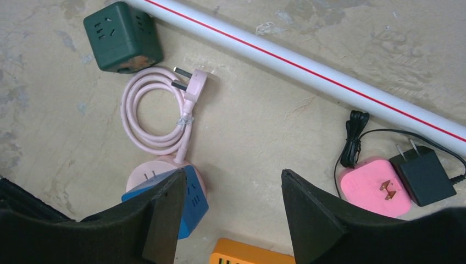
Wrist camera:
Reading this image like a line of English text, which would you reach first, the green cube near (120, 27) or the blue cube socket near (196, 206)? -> the green cube
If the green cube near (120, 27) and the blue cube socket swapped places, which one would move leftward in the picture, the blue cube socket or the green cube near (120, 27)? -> the blue cube socket
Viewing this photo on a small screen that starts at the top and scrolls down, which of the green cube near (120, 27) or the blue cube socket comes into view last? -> the blue cube socket
